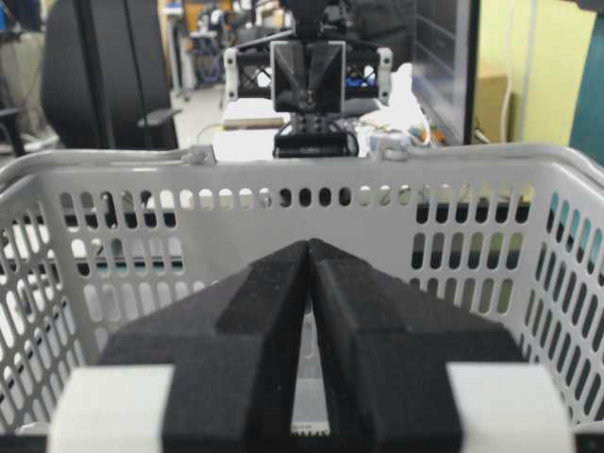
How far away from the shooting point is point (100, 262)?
1.303ft

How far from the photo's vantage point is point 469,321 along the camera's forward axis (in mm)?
91

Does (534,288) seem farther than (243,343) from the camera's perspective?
Yes

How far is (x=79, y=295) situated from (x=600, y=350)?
302mm

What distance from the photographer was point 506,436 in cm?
6.8

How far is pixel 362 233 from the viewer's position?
15.32 inches

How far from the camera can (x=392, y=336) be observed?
0.278ft

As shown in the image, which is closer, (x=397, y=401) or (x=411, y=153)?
(x=397, y=401)

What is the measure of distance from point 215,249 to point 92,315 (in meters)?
0.089

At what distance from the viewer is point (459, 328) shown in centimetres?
8.5

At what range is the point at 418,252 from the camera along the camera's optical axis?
0.388 m

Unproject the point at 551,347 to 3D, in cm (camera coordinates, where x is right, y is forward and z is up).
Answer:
(15.0, 36.3, -6.7)

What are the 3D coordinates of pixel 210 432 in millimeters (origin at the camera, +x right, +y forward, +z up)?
(-11, 74, -24)

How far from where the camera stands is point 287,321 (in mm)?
110

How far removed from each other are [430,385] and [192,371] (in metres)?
0.031

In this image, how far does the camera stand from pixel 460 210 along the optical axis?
379 mm

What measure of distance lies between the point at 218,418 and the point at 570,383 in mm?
312

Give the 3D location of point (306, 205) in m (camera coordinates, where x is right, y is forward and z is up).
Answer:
(0.005, 0.378, 0.019)

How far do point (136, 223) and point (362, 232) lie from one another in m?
0.141

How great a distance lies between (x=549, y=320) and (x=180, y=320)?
1.066 feet
